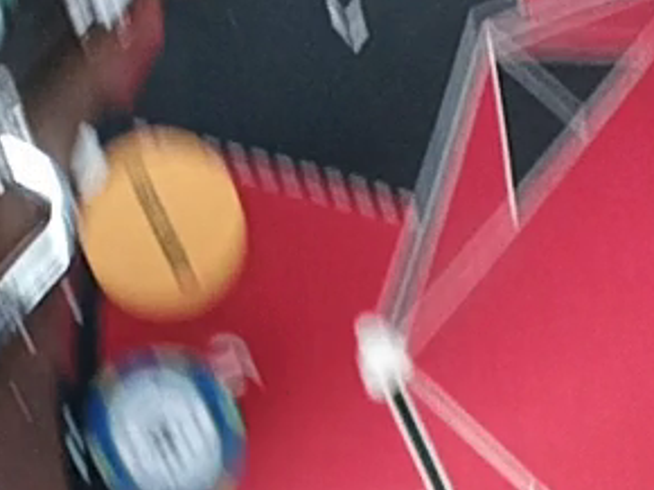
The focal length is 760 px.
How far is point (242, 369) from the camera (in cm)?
21.9
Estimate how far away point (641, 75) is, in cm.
23.2
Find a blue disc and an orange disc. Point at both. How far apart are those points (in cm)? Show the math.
Blue disc: at (163, 418), depth ~ 19.4 cm
Orange disc: at (163, 224), depth ~ 22.0 cm
Difference in the image plane ~ 5.4 cm
Depth difference = 22.0 - 19.4 = 2.6 cm
Distance = sqrt(difference in the image plane**2 + depth difference**2) = sqrt(5.4**2 + 2.6**2) = 6.0 cm
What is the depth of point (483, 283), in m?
0.223
